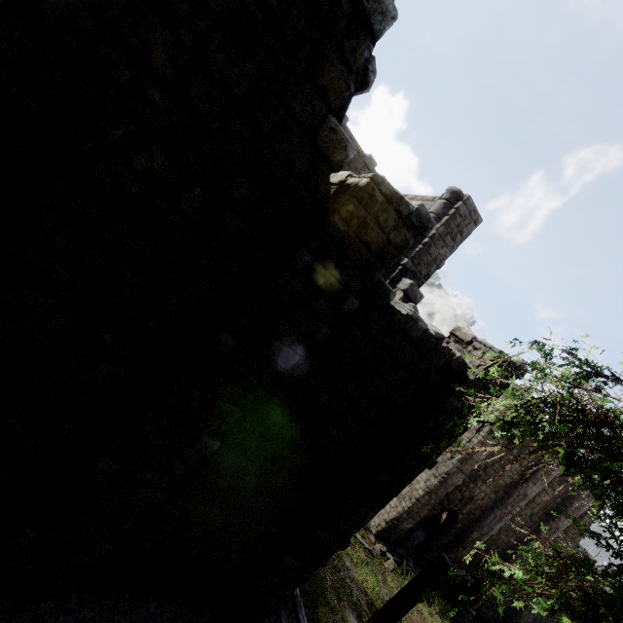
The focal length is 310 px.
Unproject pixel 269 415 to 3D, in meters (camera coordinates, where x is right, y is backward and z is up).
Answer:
(-0.80, -5.90, -1.96)

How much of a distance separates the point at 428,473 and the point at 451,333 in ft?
48.0

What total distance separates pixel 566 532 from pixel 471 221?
24.2 meters

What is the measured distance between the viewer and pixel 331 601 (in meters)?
11.3

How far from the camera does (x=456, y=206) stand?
1080 cm

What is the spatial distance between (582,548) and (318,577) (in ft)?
77.8

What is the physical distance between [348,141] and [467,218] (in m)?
8.43

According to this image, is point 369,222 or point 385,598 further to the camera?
point 385,598

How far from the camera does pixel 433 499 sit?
18.4 meters

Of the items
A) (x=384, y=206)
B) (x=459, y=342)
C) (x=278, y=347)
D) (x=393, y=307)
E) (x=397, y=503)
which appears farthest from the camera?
(x=397, y=503)

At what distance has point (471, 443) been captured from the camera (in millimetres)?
18094

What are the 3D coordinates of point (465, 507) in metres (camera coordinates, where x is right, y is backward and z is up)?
(9.63, -19.44, -12.24)

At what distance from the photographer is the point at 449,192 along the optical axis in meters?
11.1

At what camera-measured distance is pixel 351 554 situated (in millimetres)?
14945

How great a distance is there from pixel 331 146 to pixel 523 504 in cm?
2470

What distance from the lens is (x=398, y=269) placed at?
36.0ft

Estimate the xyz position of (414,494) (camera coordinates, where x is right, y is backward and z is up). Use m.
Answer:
(6.10, -18.50, -10.84)

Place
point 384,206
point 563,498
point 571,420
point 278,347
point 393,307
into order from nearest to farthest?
point 571,420 → point 384,206 → point 278,347 → point 393,307 → point 563,498

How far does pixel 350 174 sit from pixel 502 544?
26.5 m

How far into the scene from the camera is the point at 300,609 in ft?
29.6

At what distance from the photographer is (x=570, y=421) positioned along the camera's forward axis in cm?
344

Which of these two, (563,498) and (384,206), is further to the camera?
(563,498)

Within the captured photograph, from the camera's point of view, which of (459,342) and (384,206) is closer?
(384,206)
